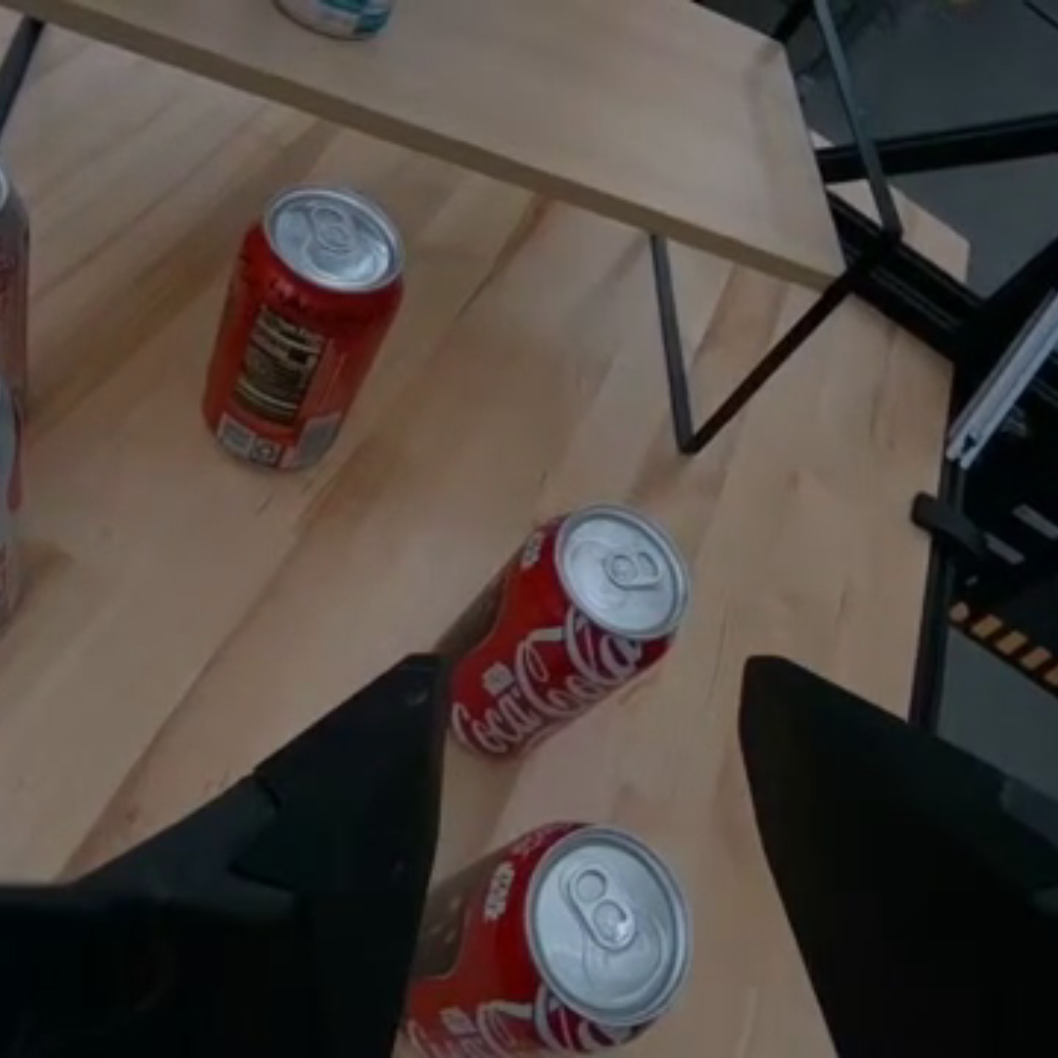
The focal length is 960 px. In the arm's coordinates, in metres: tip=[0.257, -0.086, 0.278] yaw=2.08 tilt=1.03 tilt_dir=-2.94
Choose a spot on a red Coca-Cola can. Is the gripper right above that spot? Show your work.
Red Coca-Cola can: pixel (559, 633)
Going straight down, the gripper lands at: (168, 1025)
Offset right in the picture ≈ 0.090 m
Offset up in the picture ≈ 0.115 m
Picture right, in the arm's axes = (cos(yaw), sin(yaw)) = (cos(2.08), sin(2.08)) = (-0.487, 0.873)
Picture up, in the arm's axes = (-sin(yaw), cos(yaw)) = (-0.873, -0.487)
Move = offset right · picture right + offset up · picture up = 0.090 · (-0.487, 0.873) + 0.115 · (-0.873, -0.487) = (-0.144, 0.023) m
Target = tip + move = (0.257, -0.086) + (-0.144, 0.023) = (0.113, -0.063) m
Distance to move = √((-0.144)² + 0.023²) = 0.146 m
Lined up (within 0.02 m)? 0.146 ≥ 0.02, so no
